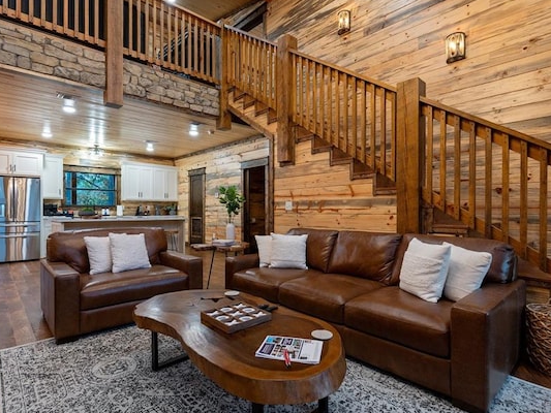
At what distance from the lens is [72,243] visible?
10.4 ft

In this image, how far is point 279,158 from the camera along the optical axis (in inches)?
165

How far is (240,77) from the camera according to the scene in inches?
196

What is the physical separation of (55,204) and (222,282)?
550cm

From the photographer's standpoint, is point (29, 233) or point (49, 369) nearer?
point (49, 369)

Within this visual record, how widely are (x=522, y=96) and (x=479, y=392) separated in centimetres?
276

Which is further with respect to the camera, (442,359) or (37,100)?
(37,100)

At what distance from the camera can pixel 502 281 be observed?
7.33 feet

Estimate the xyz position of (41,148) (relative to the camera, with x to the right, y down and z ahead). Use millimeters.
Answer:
(-4973, -1237, 6747)

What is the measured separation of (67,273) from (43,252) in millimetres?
5070

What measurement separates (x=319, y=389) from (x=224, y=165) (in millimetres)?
6575

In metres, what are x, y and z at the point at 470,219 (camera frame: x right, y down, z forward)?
(1.61, 0.11, 2.65)

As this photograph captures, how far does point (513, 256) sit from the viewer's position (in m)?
2.33

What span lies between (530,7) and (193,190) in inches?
292

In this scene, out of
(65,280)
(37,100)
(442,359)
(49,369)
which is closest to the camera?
(442,359)

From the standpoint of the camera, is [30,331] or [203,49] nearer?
[30,331]

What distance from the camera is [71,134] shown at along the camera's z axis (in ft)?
21.4

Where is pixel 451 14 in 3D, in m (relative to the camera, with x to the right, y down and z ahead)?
(1.95, -2.12, 3.59)

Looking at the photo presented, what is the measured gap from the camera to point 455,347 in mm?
1747

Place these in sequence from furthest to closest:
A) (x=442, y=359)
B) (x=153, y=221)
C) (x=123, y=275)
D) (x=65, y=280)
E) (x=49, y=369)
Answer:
1. (x=153, y=221)
2. (x=123, y=275)
3. (x=65, y=280)
4. (x=49, y=369)
5. (x=442, y=359)

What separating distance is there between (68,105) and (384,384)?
17.2 ft

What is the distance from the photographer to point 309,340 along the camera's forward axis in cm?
161

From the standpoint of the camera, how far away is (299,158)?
4072mm
